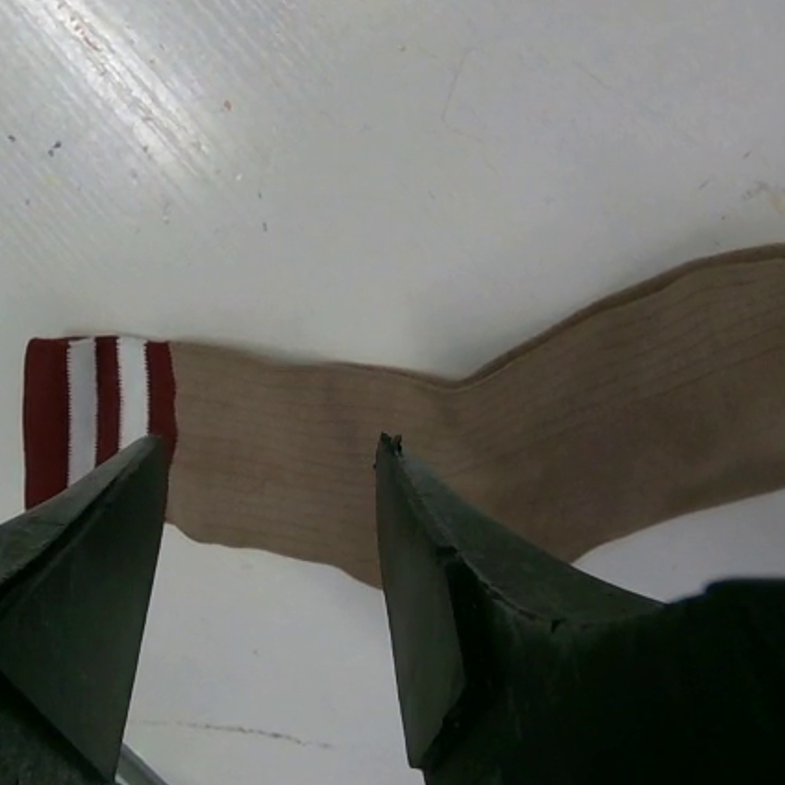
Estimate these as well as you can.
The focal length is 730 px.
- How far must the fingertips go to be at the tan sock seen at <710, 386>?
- 15.3 cm.
